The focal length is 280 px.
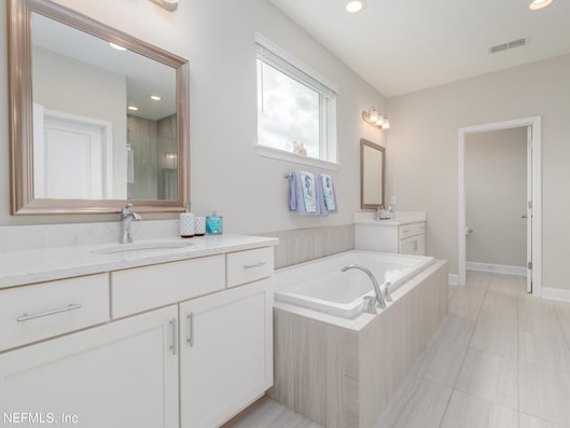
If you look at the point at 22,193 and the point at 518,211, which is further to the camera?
the point at 518,211

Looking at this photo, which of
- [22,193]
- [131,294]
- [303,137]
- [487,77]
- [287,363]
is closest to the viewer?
[131,294]

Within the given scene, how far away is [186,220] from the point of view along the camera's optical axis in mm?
1621

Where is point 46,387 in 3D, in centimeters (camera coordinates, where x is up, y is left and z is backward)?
(-47, 64, -83)

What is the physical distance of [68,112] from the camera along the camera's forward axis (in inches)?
51.3

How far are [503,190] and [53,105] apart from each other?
16.9ft

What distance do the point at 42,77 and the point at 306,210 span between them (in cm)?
171

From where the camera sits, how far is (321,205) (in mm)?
2541

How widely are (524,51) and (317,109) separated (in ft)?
7.27

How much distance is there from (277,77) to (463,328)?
2.62 metres

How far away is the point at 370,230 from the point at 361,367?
211 centimetres

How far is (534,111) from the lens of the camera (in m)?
2.94

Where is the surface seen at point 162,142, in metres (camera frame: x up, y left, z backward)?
(0.39, 0.66, -1.61)

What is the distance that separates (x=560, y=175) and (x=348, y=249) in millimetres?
2387

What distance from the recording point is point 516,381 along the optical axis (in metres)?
1.59

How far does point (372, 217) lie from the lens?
141 inches

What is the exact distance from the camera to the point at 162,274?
1.06 meters

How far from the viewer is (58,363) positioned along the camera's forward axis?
85 cm

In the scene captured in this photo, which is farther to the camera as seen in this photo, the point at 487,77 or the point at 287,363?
the point at 487,77

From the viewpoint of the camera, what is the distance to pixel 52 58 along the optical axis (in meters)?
1.26

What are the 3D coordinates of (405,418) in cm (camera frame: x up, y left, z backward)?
(-100, -60, -137)

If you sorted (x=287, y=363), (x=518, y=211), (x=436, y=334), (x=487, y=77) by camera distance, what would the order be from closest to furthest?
(x=287, y=363)
(x=436, y=334)
(x=487, y=77)
(x=518, y=211)

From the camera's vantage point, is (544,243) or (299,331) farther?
(544,243)
